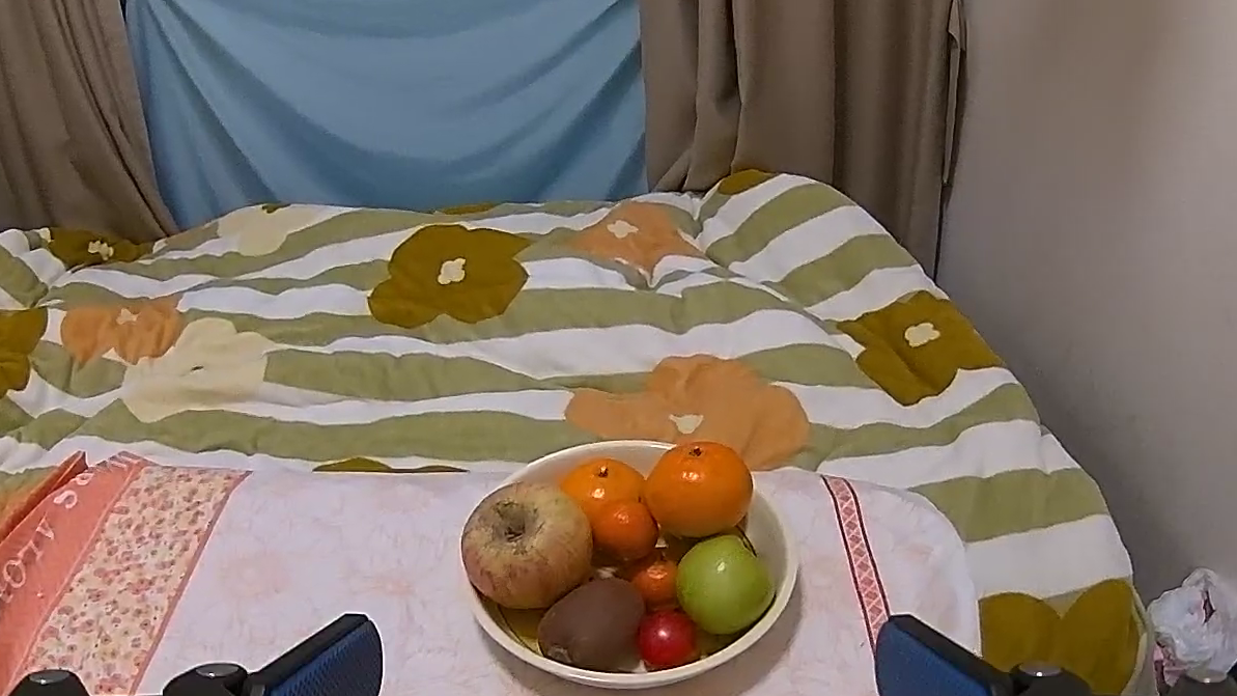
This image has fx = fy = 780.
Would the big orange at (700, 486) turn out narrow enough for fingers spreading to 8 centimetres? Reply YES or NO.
YES
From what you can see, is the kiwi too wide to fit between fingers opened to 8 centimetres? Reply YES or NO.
NO
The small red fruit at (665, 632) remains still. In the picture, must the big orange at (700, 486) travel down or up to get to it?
down
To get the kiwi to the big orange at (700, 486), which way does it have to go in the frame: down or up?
up
